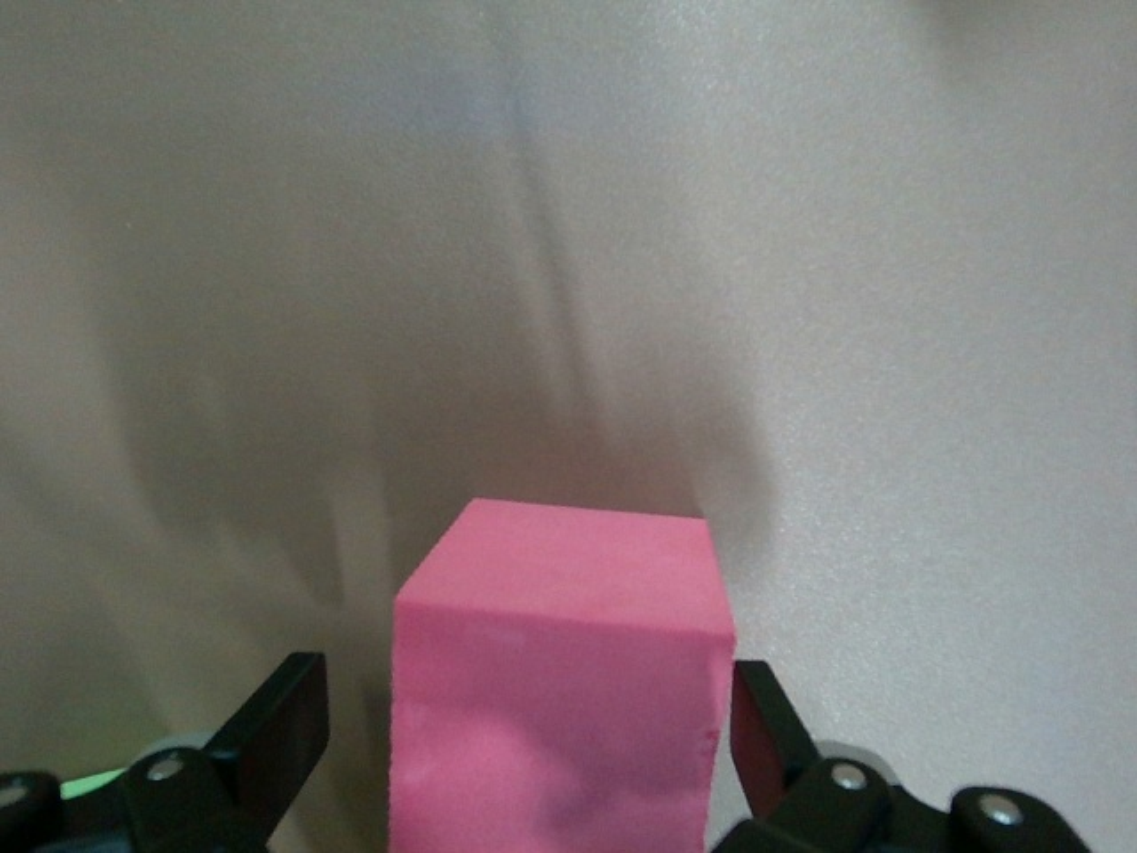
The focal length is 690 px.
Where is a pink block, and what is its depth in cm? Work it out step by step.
Pixel: (565, 635)
Opposite edges: (393, 675), (729, 681)
Span in pixels = √((729 - 393)² + (681 - 675)²) = 336 px
True span ≈ 5.8 cm
Depth = focal length · true span / span in pixels = 690 · 5.8 / 336 = 11.9 cm
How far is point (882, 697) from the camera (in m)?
0.177
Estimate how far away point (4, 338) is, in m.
0.175
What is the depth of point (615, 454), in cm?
16.9
